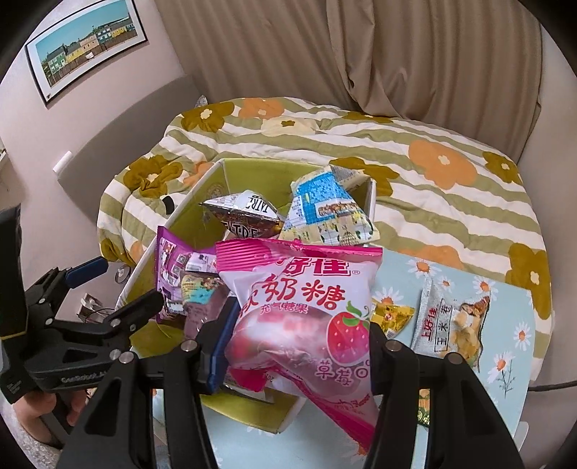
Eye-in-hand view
<question>depth of the spot at (280, 354)
(in mm) Just the number.</question>
<answer>80</answer>
<question>Looking at this photo, what's the depth of the pink candy bag near (307, 299)? (in mm) Just the number.</question>
<answer>93</answer>
<question>What's farther from the viewpoint: the spot at (237, 366) or the corn-chip packet near (454, 318)?</question>
<answer>corn-chip packet near (454, 318)</answer>
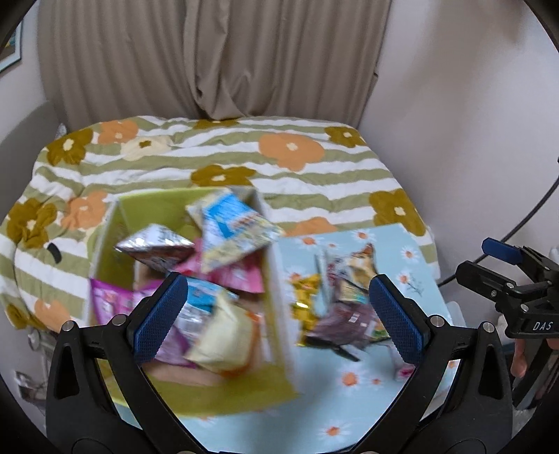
<question>depth of the purple pack near (108, 304)
(in mm) Just the number.</question>
<answer>183</answer>
<question>Looking at this photo, what's the depth of the blue-and-white bag near (234, 227)? (in mm) Just the number.</question>
<answer>274</answer>
<question>What's farther from the viewpoint: the bed near (314, 182) or the pale yellow pack near (220, 342)?</question>
<answer>bed</answer>
